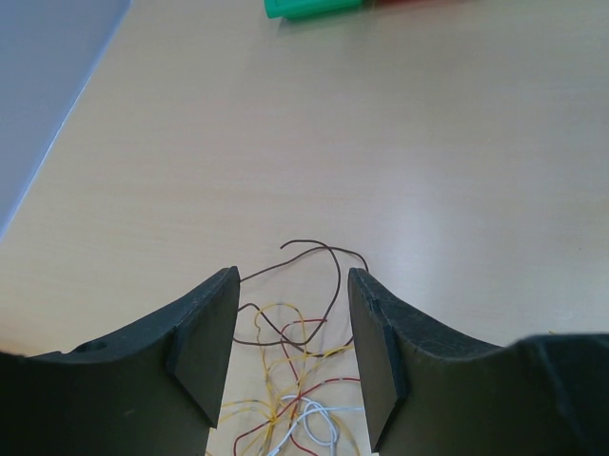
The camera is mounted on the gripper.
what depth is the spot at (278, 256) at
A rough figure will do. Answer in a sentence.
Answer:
The camera sees the spot at (278, 256) at a depth of 34 cm.
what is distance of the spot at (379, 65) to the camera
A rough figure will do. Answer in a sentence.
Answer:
Along the camera's viewing axis, the spot at (379, 65) is 40 cm out.
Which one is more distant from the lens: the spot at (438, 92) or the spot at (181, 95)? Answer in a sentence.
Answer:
Out of the spot at (438, 92) and the spot at (181, 95), the one further from the camera is the spot at (181, 95).
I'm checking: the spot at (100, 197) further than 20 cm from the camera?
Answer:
yes
